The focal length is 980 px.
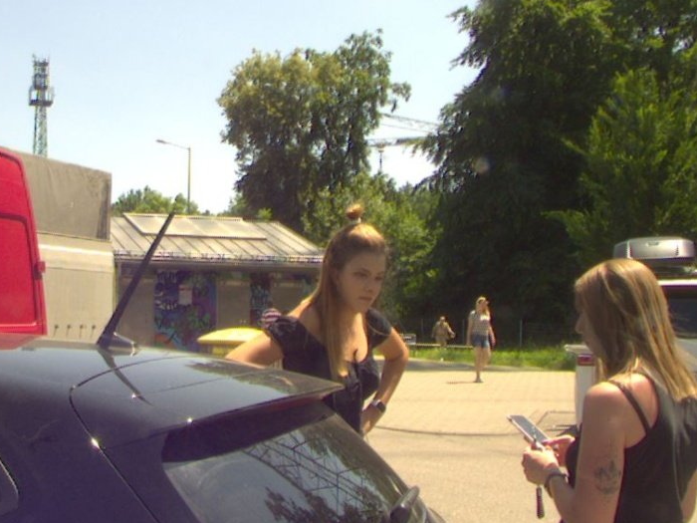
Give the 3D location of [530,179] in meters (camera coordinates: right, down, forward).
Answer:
(8.66, -3.86, 52.74)

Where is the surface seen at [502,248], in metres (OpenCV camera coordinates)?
(7.68, -0.60, 54.60)

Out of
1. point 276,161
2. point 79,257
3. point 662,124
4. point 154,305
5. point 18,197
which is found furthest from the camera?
point 276,161

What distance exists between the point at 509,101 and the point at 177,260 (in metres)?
30.9

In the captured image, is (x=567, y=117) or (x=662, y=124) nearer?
(x=662, y=124)

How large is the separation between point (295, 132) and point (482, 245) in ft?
56.4

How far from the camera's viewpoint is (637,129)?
3596 cm

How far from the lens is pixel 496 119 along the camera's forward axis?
193 ft

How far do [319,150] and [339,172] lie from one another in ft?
8.04

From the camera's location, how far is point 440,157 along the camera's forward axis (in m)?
56.2

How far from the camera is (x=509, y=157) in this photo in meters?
54.6

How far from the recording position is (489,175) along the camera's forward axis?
186 feet

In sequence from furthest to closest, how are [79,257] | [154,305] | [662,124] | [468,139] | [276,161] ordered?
[276,161] → [468,139] → [662,124] → [154,305] → [79,257]

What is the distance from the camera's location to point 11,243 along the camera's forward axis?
5.74 m

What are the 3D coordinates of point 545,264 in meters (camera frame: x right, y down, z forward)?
(9.50, 0.21, 53.22)

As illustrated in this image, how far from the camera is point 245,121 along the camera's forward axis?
63558 millimetres

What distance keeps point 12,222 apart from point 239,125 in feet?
198

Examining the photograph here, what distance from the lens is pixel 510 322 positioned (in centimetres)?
5574

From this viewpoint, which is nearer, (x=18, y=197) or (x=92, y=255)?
(x=18, y=197)

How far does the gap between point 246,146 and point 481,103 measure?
2062cm

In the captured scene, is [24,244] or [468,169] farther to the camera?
[468,169]

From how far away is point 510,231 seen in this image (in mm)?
55227

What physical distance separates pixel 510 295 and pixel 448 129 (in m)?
10.2
